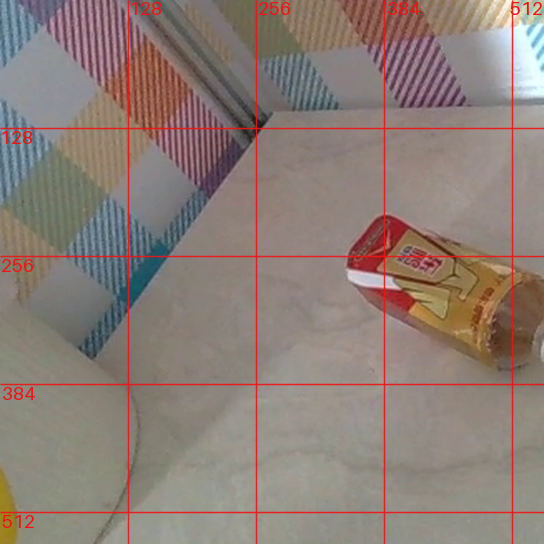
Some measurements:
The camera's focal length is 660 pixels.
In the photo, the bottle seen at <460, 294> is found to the right of the gripper.
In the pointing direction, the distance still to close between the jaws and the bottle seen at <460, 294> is 11.5in.
